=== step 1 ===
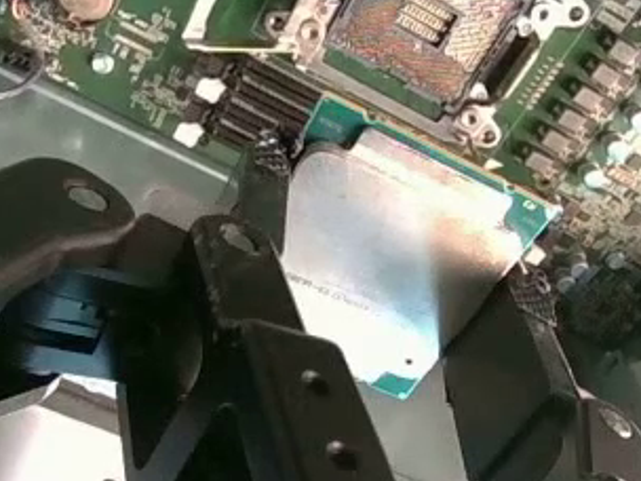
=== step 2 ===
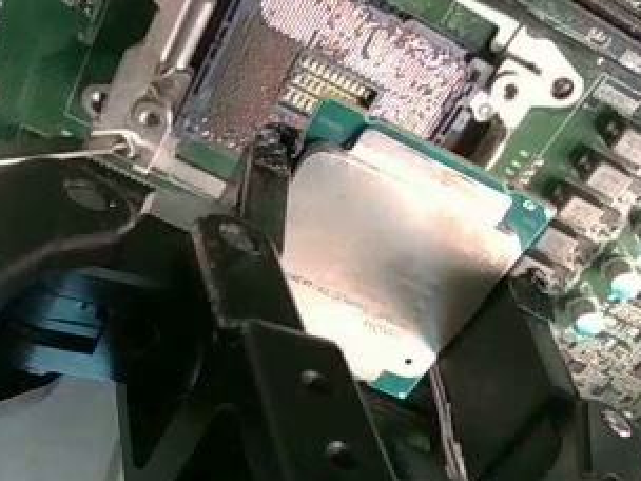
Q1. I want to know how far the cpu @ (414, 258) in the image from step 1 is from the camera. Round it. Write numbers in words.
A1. six inches

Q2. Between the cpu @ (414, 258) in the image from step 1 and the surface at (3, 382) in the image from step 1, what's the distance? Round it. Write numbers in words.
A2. three inches

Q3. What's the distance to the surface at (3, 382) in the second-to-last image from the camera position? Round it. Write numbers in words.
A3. four inches

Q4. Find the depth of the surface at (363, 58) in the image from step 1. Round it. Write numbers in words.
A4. twelve inches

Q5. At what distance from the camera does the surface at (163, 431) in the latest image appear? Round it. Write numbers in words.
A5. four inches

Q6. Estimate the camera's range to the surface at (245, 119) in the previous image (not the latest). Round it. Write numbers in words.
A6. thirteen inches

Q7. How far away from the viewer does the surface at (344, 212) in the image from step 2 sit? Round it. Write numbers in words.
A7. six inches

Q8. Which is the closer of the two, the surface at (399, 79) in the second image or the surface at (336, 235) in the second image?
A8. the surface at (336, 235) in the second image

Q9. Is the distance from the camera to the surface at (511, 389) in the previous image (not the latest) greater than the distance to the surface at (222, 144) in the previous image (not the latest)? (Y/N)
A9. N

